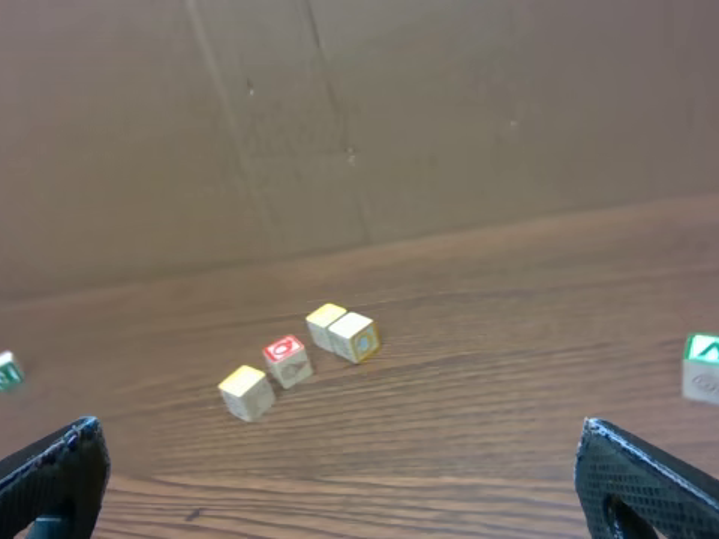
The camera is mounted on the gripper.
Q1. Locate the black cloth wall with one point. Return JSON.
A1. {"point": null}

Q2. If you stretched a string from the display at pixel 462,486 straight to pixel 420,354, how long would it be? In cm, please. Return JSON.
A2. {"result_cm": null}

Q3. In this picture, how far from the camera is pixel 363,211? In cm, please. Return JSON.
A3. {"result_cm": 63.2}

